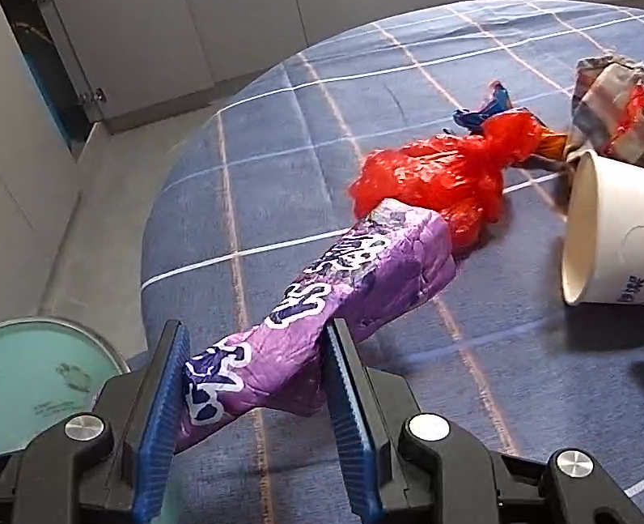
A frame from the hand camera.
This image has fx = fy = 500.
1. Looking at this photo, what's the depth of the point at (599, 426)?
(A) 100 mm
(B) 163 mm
(B) 163 mm
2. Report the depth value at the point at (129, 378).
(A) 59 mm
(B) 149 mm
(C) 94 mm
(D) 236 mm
(C) 94 mm
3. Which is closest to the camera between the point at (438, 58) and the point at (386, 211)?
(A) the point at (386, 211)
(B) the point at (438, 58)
(A) the point at (386, 211)
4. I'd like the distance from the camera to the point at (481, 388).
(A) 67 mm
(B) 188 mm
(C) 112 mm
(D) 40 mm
(B) 188 mm
